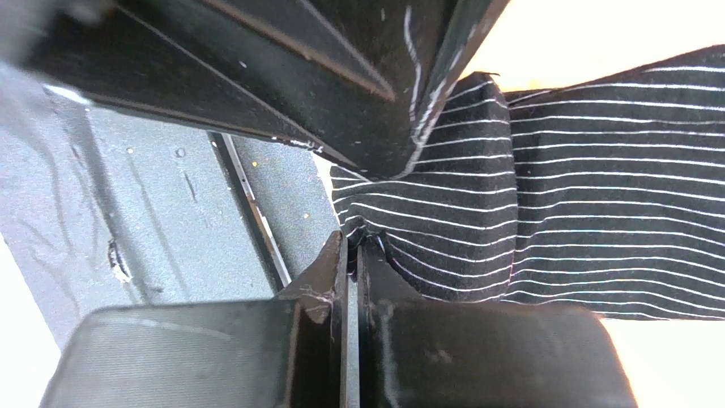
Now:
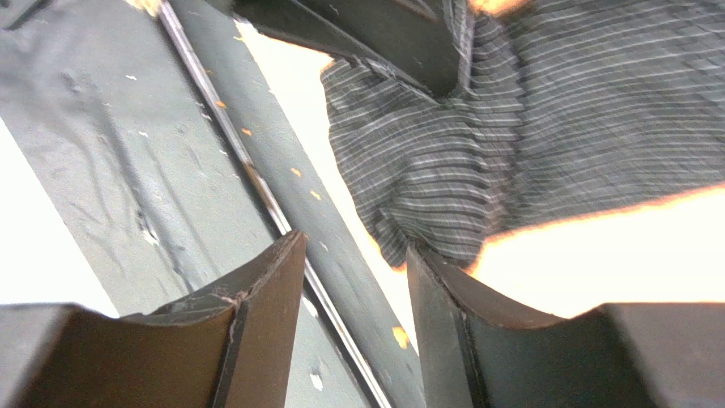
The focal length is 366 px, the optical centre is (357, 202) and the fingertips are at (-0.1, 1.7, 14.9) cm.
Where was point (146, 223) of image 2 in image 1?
[119, 257]
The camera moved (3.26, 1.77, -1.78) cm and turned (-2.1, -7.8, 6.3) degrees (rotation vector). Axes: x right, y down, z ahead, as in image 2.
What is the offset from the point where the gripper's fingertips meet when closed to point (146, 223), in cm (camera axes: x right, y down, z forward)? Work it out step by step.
Same point in image 1: (119, 257)
Lens distortion: small
With the camera's turn undone = (119, 257) rotated by (2.1, 7.8, -6.3) degrees = (191, 261)
Disparity in x = 191 - 146 = 45 px
Pixels from centre = 191 - 357 = -166 px
Depth = (focal length * move right - pixels from centre * move ahead) / disparity = (366 * 3.26 - (-166) * (-1.78)) / 45 = (1193.16 - 295.48) / 45 = 897.68 / 45 = 19.9 cm
Right of the camera = (x - centre x) * depth / focal length = (146 - 357) * 19.9 / 366 = -11.5 cm
Down from the camera = (y - centre y) * depth / focal length = (223 - 202) * 19.9 / 366 = 1.1 cm
Offset = (right, down, depth) - fingertips = (-11.5, 1.1, 19.9) - (-0.1, 1.7, 14.9) = (-11.4, -0.6, 5.0) cm
Between the fingers? no
